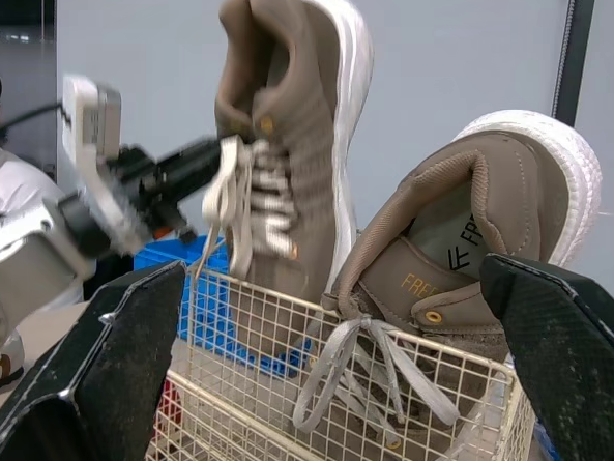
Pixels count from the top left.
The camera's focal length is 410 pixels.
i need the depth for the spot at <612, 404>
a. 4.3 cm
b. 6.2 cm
b. 6.2 cm
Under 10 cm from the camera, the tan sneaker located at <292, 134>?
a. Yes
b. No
b. No
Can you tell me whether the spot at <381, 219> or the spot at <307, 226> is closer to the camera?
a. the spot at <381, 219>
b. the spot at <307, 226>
a. the spot at <381, 219>
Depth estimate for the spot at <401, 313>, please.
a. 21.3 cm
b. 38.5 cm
a. 21.3 cm
